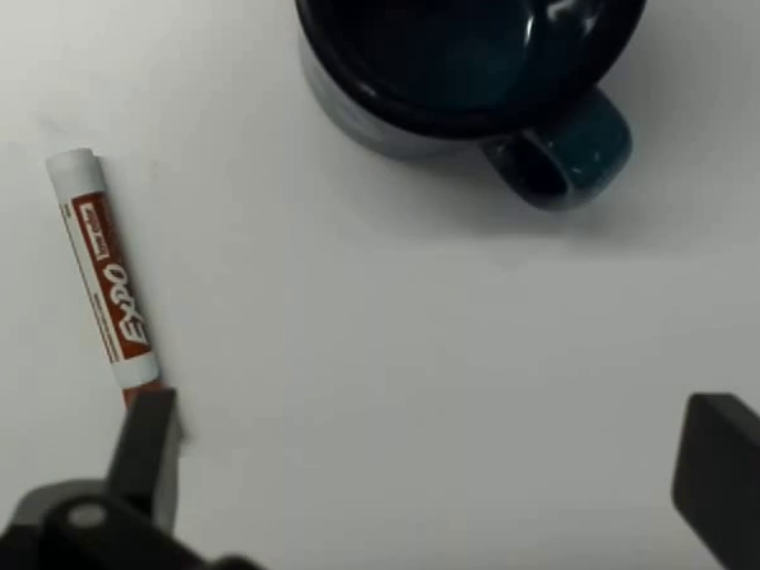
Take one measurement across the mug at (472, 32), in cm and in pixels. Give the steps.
Real size: about 9.5 cm
Edge pixels: (302, 32), (631, 32)
Apparent size = 631 - 302 = 329 px
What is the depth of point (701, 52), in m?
0.36
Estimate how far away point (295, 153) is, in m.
0.37
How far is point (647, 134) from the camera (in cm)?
36.8
